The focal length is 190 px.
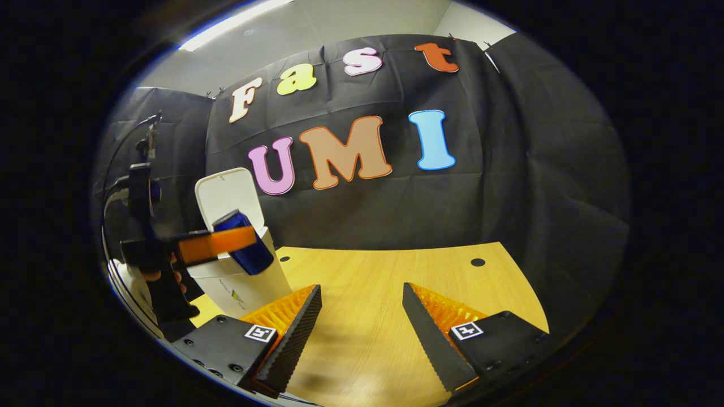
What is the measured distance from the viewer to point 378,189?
74.4cm

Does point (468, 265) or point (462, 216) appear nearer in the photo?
point (468, 265)

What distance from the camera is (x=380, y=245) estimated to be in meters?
0.82

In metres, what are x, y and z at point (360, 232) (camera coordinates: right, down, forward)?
(0.006, 0.051, 0.823)

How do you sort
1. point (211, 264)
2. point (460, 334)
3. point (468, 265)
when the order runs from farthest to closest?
point (468, 265) → point (211, 264) → point (460, 334)

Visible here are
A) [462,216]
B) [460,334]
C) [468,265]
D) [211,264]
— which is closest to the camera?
[460,334]

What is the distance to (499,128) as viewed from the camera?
52.2 centimetres

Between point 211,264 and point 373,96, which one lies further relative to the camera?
point 373,96

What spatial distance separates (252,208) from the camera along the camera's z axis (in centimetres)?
42.5

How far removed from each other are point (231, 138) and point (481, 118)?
127.1cm

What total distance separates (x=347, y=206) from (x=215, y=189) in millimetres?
538

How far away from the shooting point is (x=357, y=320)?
0.40 metres

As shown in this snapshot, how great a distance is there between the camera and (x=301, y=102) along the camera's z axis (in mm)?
686

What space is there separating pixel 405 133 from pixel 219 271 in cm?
76.5

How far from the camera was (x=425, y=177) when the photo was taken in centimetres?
68.1

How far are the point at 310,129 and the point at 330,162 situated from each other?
0.21m

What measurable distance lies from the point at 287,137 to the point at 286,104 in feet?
0.70

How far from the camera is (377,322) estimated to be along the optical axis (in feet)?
1.25

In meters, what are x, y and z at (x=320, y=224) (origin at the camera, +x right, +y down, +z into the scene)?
(-0.179, 0.012, 0.859)

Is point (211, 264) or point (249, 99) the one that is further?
point (249, 99)

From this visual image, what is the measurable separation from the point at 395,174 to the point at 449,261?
1.390ft

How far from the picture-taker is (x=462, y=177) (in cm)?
63.8

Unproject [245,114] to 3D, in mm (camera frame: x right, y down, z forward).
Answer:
(-650, -697, 747)
